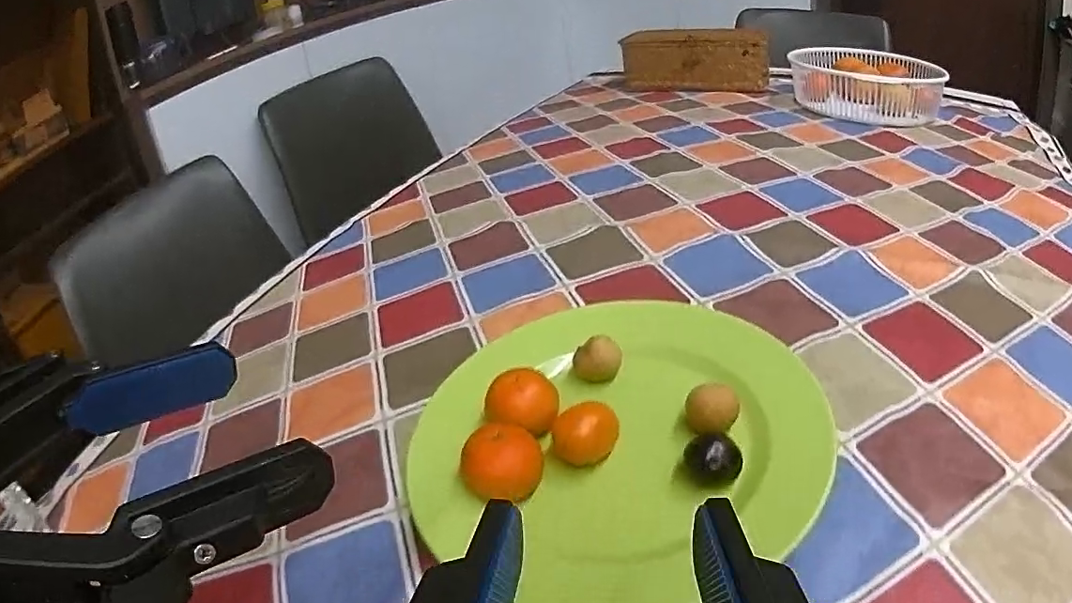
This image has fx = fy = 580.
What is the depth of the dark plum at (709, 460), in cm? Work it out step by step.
Real size ≈ 2.8 cm
Endpoints: (683, 463), (742, 458)
Size in pixels = sqrt((742 - 683)^2 + (463 - 458)^2) = 59 px
Depth = focal length * real size / size in pixels = 580 * 2.8 / 59 = 27.5 cm
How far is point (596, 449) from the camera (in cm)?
28.6
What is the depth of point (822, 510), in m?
0.261
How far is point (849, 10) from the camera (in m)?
1.860
